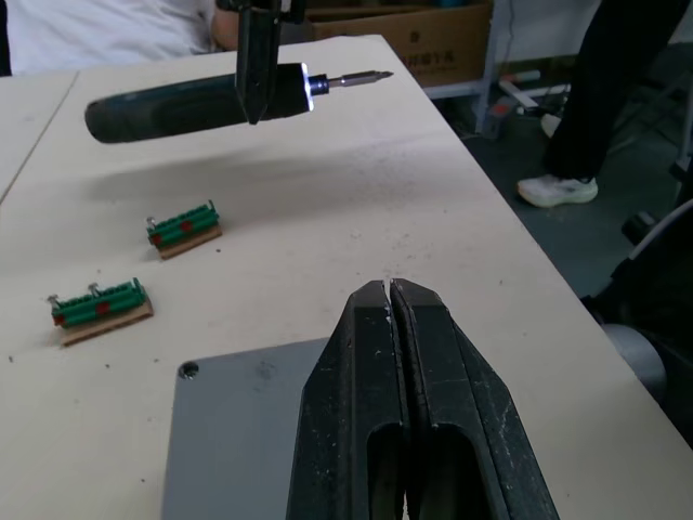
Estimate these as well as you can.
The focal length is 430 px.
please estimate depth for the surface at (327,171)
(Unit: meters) 0.353 meters.
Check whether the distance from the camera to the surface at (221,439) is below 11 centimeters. No.
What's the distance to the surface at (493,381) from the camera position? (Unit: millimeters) 65 millimeters.
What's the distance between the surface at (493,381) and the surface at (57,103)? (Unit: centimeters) 56.9 centimeters.
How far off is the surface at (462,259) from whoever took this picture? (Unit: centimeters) 27.8 centimeters.
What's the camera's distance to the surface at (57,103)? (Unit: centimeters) 47.4 centimeters.
